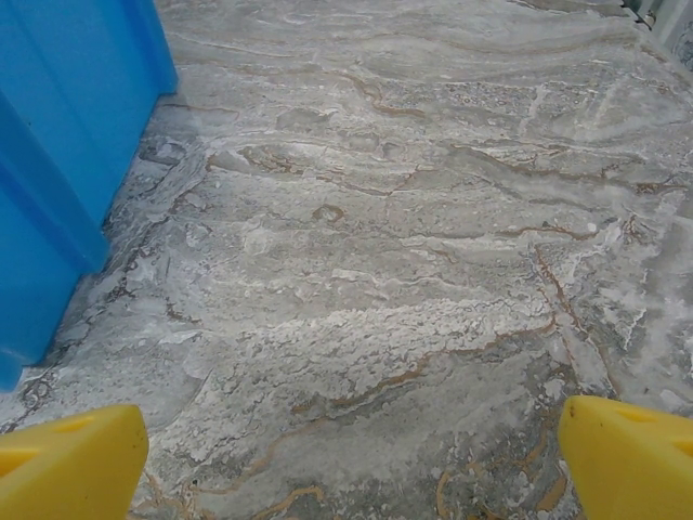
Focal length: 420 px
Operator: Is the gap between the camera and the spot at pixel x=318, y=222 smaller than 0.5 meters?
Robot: yes
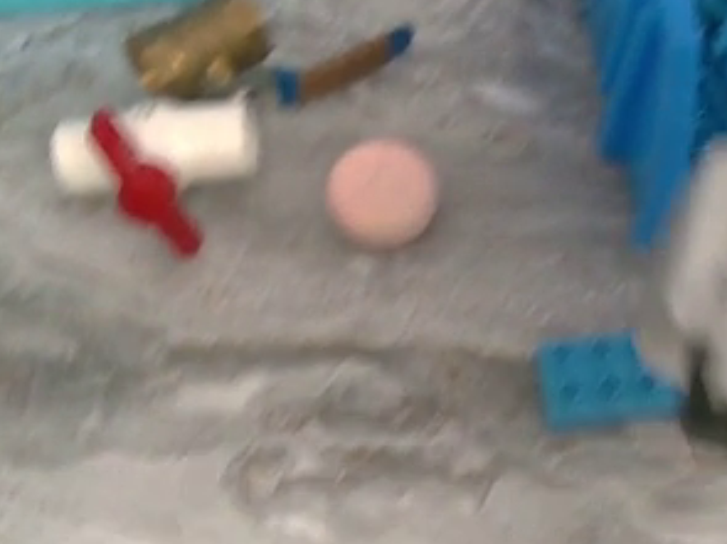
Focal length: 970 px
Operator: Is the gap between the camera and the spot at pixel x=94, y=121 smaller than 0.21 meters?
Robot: no
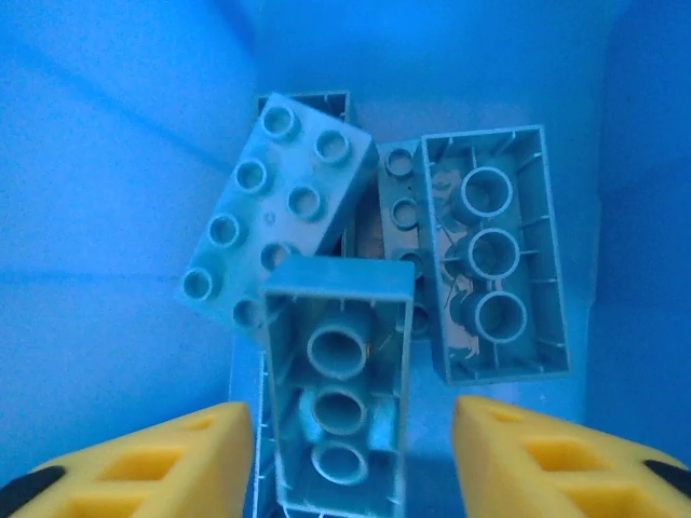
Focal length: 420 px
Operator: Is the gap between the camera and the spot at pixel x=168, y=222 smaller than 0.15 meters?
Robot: yes
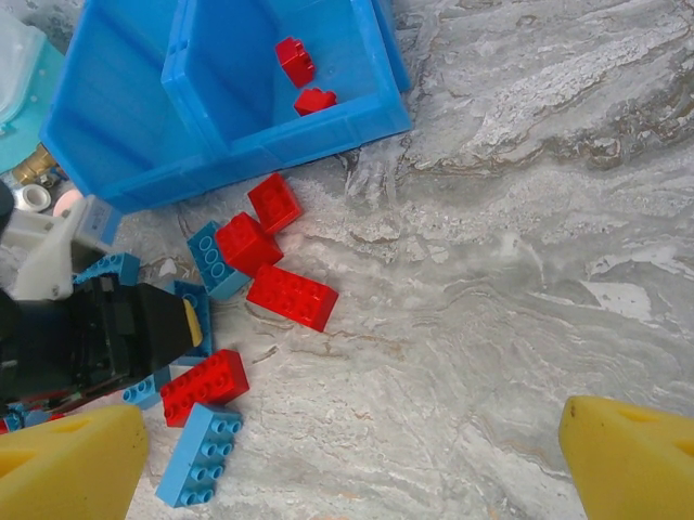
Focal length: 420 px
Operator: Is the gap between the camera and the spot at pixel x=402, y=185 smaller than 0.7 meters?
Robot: yes
